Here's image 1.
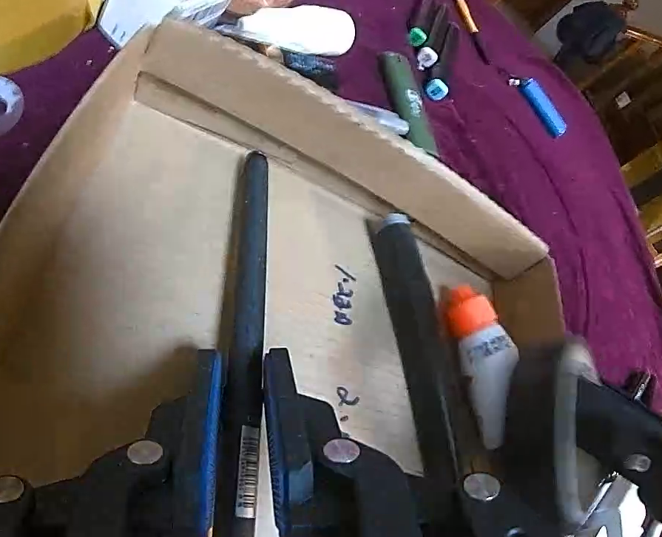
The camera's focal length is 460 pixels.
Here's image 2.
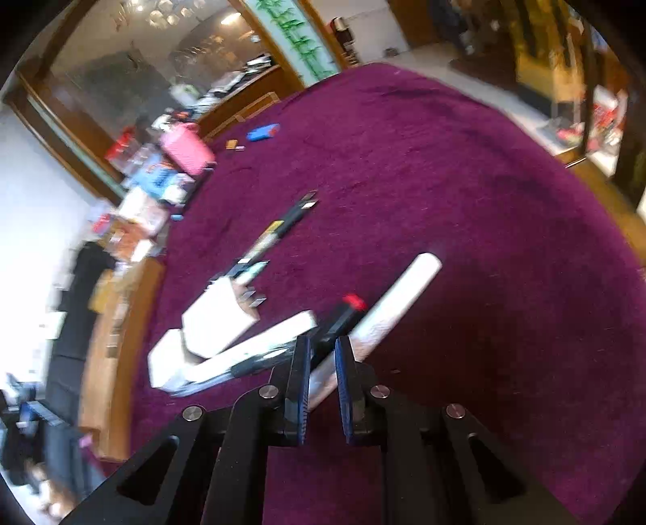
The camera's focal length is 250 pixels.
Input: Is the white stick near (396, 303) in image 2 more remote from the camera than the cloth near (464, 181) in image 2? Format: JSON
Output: {"value": false}
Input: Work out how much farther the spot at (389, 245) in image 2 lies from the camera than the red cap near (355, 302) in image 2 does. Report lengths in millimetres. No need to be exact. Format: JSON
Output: {"value_mm": 32}
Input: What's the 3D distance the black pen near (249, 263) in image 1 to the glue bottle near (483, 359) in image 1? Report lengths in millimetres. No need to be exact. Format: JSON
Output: {"value_mm": 100}
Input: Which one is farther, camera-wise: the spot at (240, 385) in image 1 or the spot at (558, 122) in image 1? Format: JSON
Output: {"value": "spot at (558, 122) in image 1"}
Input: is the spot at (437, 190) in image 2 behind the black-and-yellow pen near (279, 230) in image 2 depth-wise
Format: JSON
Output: {"value": false}
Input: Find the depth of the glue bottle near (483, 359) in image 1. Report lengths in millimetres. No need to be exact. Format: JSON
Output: {"value_mm": 172}
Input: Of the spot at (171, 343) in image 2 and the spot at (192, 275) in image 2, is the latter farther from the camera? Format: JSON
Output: {"value": true}
